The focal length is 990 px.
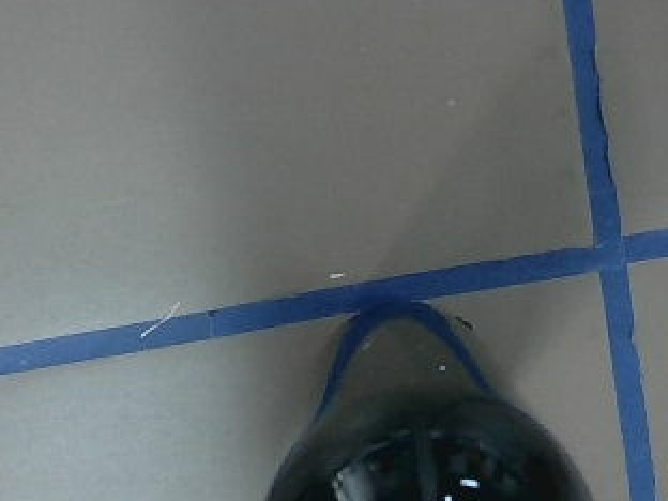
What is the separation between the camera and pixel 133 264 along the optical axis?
13.77 inches

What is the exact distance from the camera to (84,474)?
1.177ft

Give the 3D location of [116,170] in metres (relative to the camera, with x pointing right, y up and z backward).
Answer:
(-0.075, 0.028, -0.346)

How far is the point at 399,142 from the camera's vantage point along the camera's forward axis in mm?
343

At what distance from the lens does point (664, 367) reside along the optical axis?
34.9 centimetres

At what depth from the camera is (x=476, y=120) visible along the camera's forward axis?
34.1 cm

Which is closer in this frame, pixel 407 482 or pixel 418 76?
pixel 407 482

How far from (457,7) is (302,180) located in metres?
0.079

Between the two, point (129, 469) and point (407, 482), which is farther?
point (129, 469)

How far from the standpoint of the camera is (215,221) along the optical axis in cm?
34.7

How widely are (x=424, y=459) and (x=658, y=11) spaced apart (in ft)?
0.701

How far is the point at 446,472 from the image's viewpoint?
0.183 m

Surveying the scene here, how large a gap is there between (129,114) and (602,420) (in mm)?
199

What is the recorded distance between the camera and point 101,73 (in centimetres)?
34.2

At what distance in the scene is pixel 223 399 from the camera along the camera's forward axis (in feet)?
1.163

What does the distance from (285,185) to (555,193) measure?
0.094 metres

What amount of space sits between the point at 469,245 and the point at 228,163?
8.9 cm

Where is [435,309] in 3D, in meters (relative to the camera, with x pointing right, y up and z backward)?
(0.036, -0.021, -0.349)

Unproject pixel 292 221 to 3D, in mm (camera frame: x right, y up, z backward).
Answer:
(-15, 10, -347)

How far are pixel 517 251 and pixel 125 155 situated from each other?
0.460 ft
